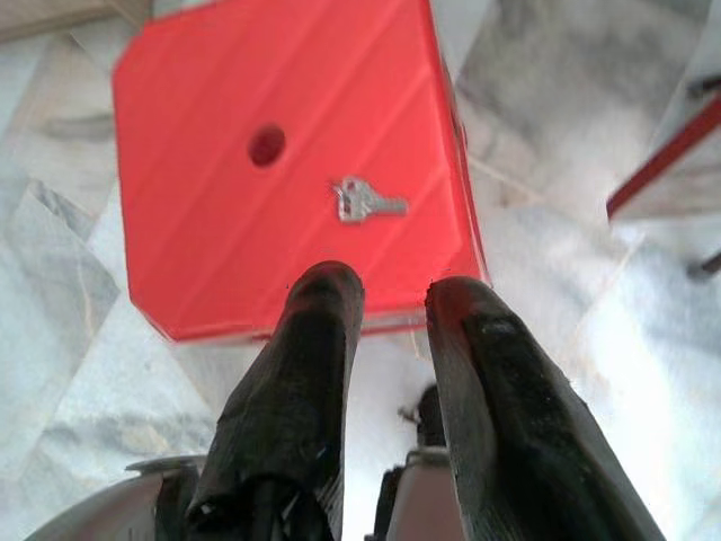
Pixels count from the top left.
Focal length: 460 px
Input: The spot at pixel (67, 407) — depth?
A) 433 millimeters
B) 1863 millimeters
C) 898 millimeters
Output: C) 898 millimeters
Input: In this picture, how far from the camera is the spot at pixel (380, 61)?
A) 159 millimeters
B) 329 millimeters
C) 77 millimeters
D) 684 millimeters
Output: B) 329 millimeters
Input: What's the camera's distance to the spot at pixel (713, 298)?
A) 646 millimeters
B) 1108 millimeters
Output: A) 646 millimeters
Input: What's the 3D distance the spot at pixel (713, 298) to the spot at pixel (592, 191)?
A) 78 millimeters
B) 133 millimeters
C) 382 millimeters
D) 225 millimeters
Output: D) 225 millimeters
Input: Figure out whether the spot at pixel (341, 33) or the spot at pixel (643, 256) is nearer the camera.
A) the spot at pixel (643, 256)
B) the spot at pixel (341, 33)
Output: B) the spot at pixel (341, 33)
